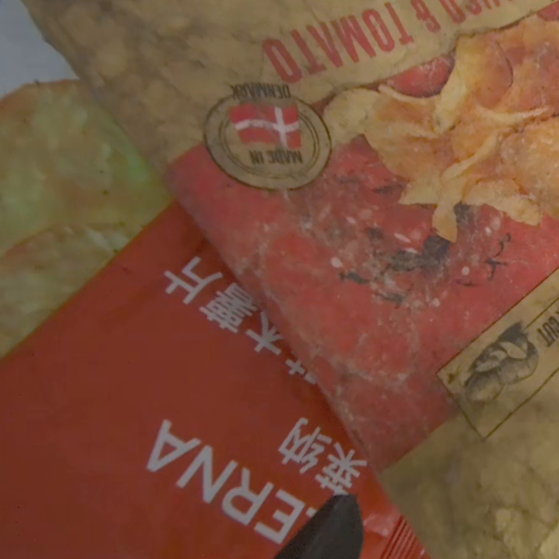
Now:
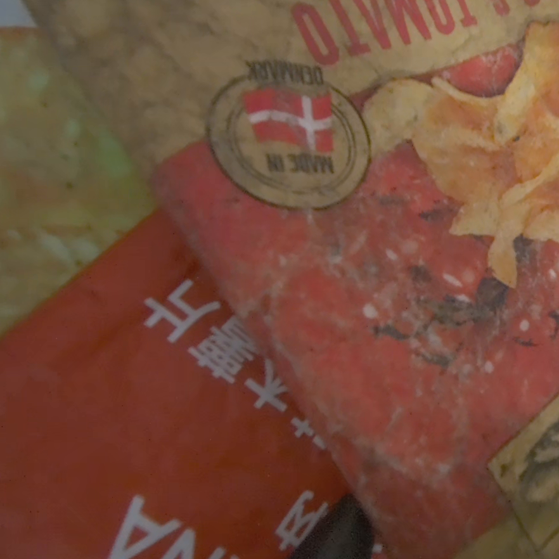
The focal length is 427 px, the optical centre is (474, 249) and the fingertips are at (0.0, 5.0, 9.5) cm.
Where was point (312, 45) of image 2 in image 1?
[280, 69]
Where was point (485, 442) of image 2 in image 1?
[435, 358]
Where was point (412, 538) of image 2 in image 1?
[381, 433]
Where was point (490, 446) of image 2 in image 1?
[439, 360]
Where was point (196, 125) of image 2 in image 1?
[196, 133]
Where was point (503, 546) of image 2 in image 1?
[454, 436]
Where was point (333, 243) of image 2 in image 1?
[304, 213]
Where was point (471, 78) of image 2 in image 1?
[412, 83]
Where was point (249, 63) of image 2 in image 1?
[232, 86]
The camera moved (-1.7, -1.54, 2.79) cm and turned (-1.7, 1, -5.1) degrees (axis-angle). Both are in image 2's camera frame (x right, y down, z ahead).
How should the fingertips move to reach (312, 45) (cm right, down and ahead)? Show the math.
Match in image 1: (280, 69)
Lens distortion: small, but non-square pixels can throw off triangulation
Estimated depth: about 8.8 cm
Right of the camera: about -3.3 cm
Down from the camera: about -3.9 cm
From the fingertips = (right, down, depth) - fingertips = (-3.3, -3.9, 8.8) - (0.0, 5.0, 9.5) = (-3.3, -8.9, -0.7) cm
Would the fingertips close on that exact spot? no
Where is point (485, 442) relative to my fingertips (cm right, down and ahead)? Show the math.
Match in image 1: (435, 358)
Lens distortion: small
Without the rotation = (435, 358) rotated by (1.7, -1, 5.1) degrees = (419, 341)
Shift in y = 341 - 442 = -101 px
Pixels from centre = 341 - 249 = 92 px
Depth = (focal length * move down - pixels from centre * move ahead) / shift = (427 * (-1.54) - 92 * 2.79) / (-101) = (-657.58 - 256.68) / (-101) = -914.26 / (-101) = 9.1 cm
Right of the camera: about 0.2 cm
Down from the camera: about 3.8 cm
From the fingertips = (right, down, depth) - fingertips = (0.2, 3.8, 9.1) - (0.0, 5.0, 9.5) = (0.2, -1.2, -0.4) cm
Would the fingertips close on that exact spot? maybe
